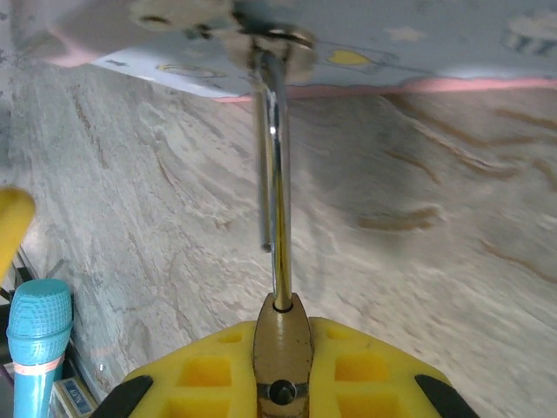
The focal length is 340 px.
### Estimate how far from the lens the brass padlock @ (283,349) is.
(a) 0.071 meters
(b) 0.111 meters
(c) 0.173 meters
(a) 0.071 meters

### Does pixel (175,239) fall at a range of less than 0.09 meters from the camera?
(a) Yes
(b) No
(b) No

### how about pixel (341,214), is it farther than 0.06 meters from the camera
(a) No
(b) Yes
(b) Yes

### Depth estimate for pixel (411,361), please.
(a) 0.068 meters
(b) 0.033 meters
(a) 0.068 meters

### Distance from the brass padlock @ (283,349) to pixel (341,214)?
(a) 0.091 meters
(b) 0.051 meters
(b) 0.051 meters

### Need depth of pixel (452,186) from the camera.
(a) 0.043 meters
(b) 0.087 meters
(b) 0.087 meters

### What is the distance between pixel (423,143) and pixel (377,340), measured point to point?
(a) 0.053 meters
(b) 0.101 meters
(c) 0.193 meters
(a) 0.053 meters

